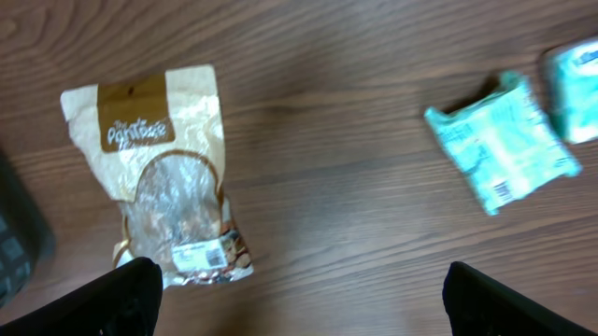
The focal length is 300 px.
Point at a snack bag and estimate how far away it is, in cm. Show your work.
Pixel: (572, 59)
Edges: (572, 45), (572, 143)
Size in pixels = 143 − 45 = 98 px
Real size ≈ 7.5 cm
Distance from the camera = focal length × real size ÷ size in pixels = 300 × 7.5 ÷ 98 = 23.0 cm
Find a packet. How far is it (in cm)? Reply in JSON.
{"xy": [146, 122], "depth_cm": 27.3}
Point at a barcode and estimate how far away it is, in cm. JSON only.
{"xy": [501, 188], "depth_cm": 26.3}
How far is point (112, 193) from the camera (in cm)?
28.8
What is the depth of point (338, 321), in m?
0.365
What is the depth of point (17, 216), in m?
0.320
